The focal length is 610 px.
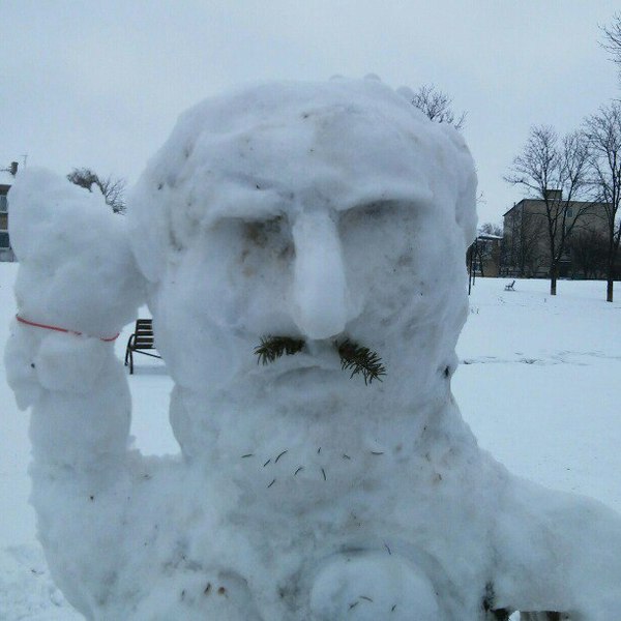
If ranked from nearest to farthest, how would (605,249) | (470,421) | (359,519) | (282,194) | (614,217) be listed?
1. (282,194)
2. (359,519)
3. (470,421)
4. (614,217)
5. (605,249)

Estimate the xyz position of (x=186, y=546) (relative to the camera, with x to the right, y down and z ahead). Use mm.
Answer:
(-273, 521, 1343)

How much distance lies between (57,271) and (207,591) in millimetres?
736

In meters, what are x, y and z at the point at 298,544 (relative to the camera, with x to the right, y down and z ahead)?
(-0.03, 0.50, 1.29)

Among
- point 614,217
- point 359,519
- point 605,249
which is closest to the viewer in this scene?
point 359,519

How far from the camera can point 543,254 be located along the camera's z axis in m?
41.6

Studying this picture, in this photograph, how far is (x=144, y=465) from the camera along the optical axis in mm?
1481

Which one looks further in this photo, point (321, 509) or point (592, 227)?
point (592, 227)

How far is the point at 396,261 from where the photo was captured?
3.83ft

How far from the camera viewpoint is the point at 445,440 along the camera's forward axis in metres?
1.37

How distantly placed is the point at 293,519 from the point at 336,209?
0.65m

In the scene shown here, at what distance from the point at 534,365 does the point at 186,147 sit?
843cm

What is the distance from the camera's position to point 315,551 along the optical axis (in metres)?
1.29

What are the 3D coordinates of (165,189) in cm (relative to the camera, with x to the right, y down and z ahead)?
(-29, -24, 124)

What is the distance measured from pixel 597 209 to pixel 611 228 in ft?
57.7

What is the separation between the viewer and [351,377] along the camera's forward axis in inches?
47.2

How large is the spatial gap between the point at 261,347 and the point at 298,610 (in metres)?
0.58

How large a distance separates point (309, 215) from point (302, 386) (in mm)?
336

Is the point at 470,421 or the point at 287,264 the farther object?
the point at 470,421

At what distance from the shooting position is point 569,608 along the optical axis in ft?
4.49

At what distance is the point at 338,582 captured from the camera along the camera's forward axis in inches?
48.8

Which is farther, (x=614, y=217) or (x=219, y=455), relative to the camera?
(x=614, y=217)

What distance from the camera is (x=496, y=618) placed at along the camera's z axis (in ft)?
4.47
